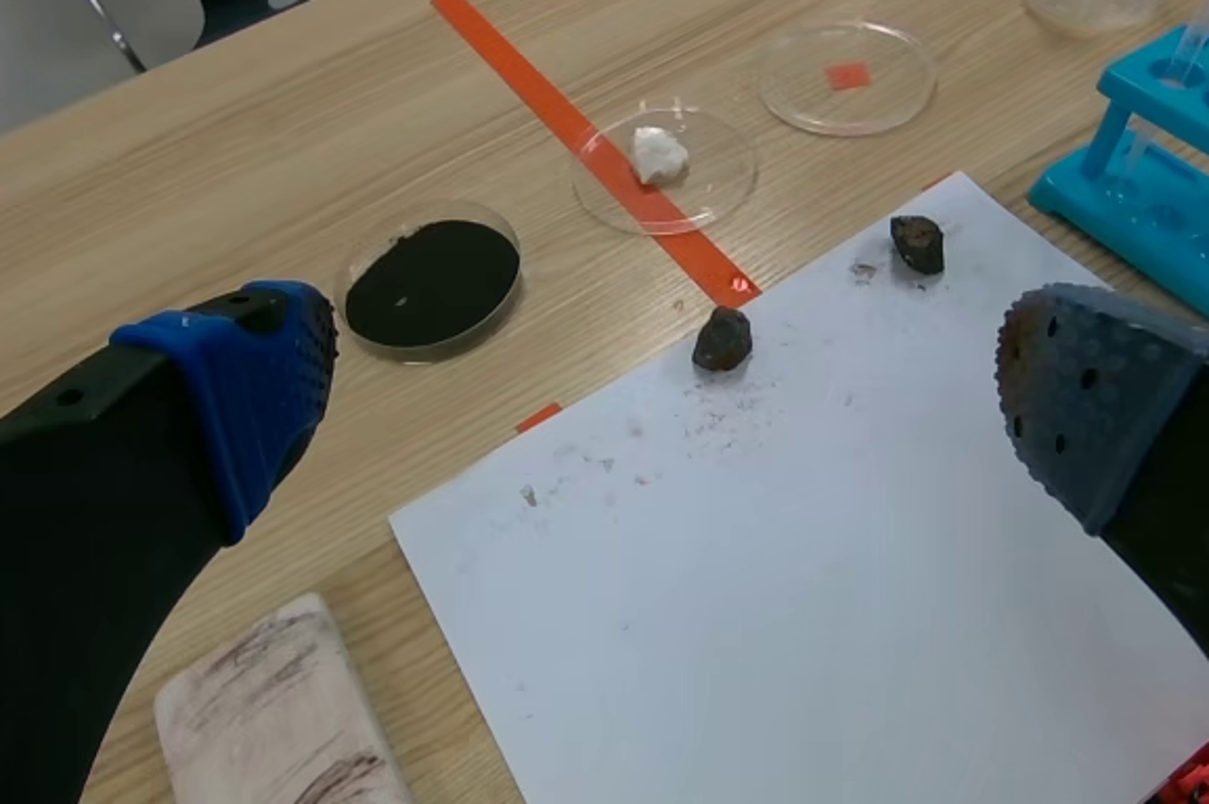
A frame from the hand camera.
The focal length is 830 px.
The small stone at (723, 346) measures 22 millimetres across.
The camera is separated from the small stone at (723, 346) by 331 millimetres.
